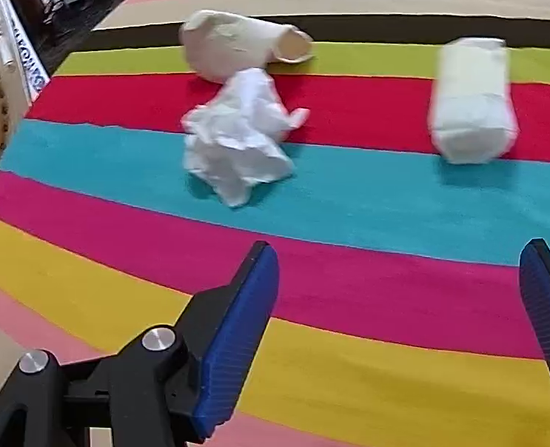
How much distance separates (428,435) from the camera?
0.492 feet

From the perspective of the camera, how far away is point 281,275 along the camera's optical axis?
0.702 feet

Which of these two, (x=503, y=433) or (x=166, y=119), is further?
(x=166, y=119)

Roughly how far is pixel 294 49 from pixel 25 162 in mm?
252

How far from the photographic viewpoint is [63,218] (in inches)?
11.52

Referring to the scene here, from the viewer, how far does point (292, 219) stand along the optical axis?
0.233 m

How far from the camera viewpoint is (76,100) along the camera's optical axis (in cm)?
39.5

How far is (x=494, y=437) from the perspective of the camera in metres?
0.140

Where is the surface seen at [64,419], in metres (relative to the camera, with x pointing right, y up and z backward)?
(-0.043, -0.038, -0.076)

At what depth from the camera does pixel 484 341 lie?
16.3cm

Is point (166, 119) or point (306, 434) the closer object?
point (306, 434)

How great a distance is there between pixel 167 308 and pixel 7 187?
223 mm

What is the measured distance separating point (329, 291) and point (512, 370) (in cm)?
8.5

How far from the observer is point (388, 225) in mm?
212

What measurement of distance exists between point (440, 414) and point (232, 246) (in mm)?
129

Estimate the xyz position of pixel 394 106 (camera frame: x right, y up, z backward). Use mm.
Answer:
(71, 70, -261)

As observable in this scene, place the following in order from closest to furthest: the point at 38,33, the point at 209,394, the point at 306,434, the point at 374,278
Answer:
the point at 209,394 → the point at 306,434 → the point at 374,278 → the point at 38,33

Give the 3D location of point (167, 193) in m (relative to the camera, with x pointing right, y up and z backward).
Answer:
(-0.066, 0.016, -0.274)

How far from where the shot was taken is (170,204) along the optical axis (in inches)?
10.51

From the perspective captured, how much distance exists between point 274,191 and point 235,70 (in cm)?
10.4

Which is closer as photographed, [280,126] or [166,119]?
[280,126]

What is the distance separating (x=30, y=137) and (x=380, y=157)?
12.84 inches

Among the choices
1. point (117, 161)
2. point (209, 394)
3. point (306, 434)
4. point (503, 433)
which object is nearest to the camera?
point (209, 394)
